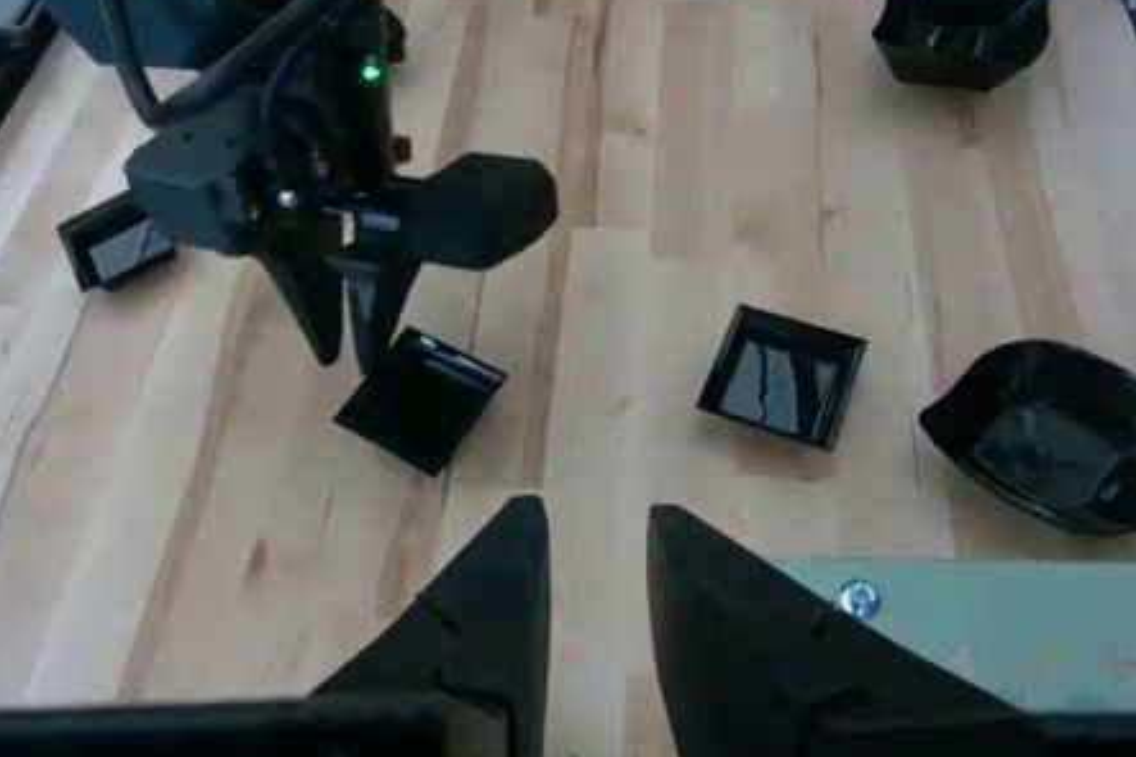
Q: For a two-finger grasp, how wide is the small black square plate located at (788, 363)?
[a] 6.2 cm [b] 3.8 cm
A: a
